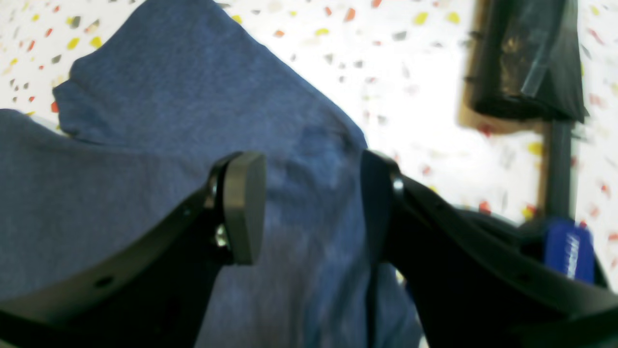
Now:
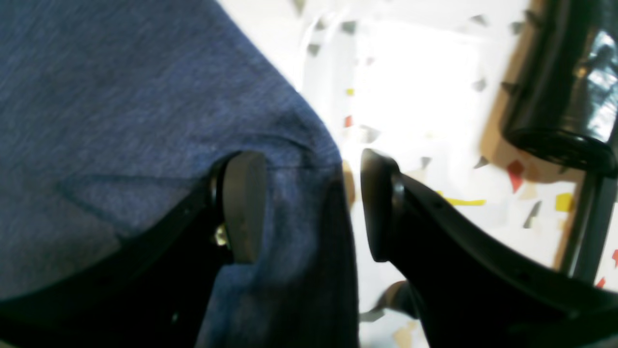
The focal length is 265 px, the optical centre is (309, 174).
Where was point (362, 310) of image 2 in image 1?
hidden
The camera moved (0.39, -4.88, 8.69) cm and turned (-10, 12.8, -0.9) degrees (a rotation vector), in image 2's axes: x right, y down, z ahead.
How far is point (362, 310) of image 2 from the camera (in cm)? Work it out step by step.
In image 1: hidden, so can't triangulate
Depth: about 12.8 cm
